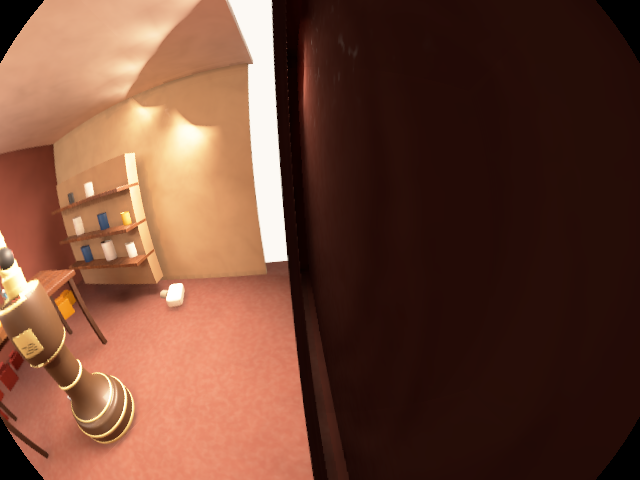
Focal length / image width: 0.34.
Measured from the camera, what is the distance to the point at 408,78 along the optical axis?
0.456 ft

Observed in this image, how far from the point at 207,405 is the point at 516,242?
159.1cm

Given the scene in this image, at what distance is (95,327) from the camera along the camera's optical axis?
1.144 m

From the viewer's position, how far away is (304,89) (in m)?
1.120

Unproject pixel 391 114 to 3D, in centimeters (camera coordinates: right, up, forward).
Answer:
(7.0, 12.3, 18.4)

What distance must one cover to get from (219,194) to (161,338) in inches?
60.33

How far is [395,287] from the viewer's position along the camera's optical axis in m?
0.225

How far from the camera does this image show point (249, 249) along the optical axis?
237.1cm

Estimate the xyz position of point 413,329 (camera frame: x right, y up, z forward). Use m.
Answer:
(0.089, -0.085, 0.184)

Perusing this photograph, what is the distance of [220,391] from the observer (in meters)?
1.095

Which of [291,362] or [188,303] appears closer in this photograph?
[291,362]

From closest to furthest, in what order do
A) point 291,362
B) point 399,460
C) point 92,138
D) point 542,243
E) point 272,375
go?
point 542,243 → point 399,460 → point 272,375 → point 291,362 → point 92,138

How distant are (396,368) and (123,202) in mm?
2616

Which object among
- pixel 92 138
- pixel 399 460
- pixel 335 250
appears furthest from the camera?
pixel 92 138

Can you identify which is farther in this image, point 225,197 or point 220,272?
point 220,272

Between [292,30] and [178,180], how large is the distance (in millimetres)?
1836

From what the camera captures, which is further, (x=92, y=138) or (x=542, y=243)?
(x=92, y=138)

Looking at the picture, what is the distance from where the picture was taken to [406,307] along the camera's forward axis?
19.9cm

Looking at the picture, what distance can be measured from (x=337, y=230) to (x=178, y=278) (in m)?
2.668

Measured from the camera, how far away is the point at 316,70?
59.9 centimetres

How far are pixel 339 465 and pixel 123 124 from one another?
3.546 metres

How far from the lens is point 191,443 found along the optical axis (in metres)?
0.706

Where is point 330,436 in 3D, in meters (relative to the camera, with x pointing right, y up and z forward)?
(0.056, -1.056, 0.850)
